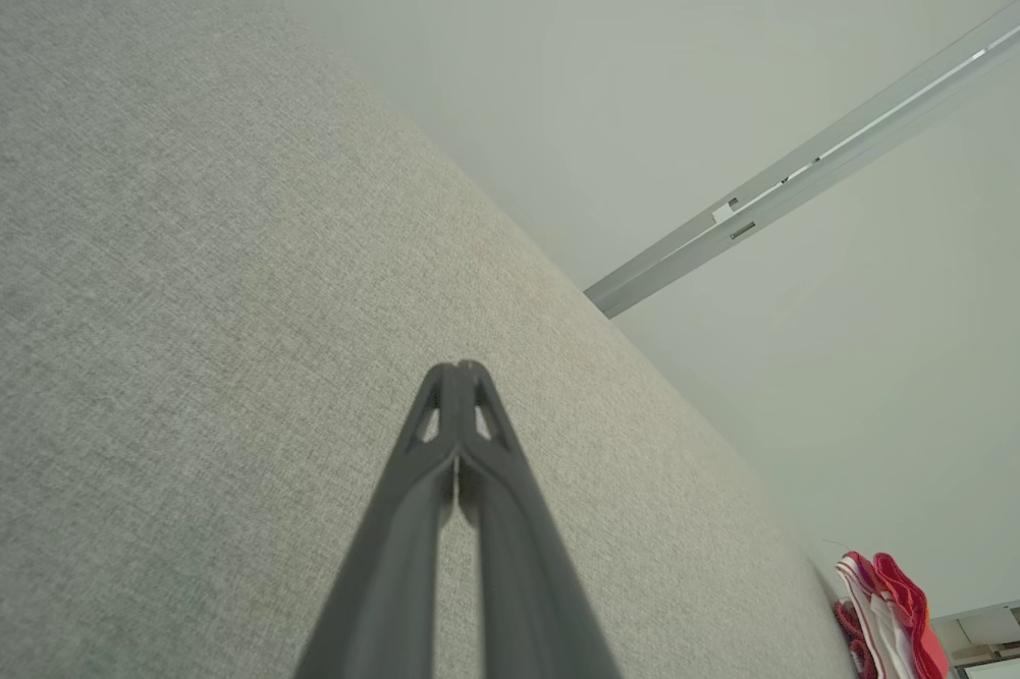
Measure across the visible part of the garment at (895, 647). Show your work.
Real size ~ 7.2 cm
Edges: (857, 662), (933, 633)
Size in pixels = sqrt((933 - 857)**2 + (662 - 633)**2) = 81 px
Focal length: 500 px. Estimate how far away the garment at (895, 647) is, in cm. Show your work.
Distance = focal length * real size / size in pixels = 500 * 7.2 / 81 = 44.4 cm
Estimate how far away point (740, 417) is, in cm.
91.5
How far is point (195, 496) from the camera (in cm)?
14.6
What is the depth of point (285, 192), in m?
0.231
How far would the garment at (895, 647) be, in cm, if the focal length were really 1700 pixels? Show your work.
Distance = focal length * real size / size in pixels = 1700 * 7.2 / 81 = 151.1 cm
